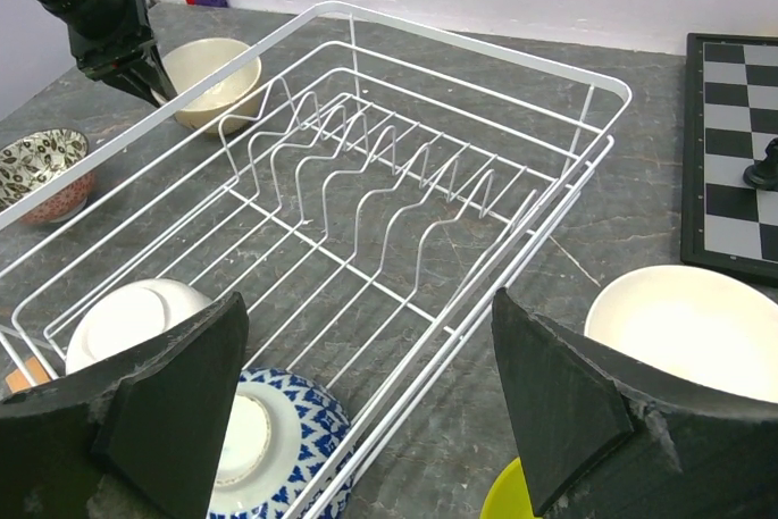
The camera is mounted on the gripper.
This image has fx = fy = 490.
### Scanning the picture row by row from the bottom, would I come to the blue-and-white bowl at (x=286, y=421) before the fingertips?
Yes.

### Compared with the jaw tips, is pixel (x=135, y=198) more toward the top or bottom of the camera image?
Pixel (x=135, y=198) is nearer the top of the camera image than the jaw tips.

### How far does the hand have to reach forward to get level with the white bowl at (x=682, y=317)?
Looking down the gripper's axis, the fingertips are behind the white bowl at (x=682, y=317) by 3.1 inches.

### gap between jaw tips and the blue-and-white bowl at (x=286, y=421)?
From the end effector fingertips to the blue-and-white bowl at (x=286, y=421) it is 5.8 inches.

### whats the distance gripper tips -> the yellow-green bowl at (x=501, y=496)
The separation between the fingertips and the yellow-green bowl at (x=501, y=496) measures 6.7 inches.

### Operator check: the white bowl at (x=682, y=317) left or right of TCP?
For alignment with the white bowl at (x=682, y=317), the direction of travel is right.

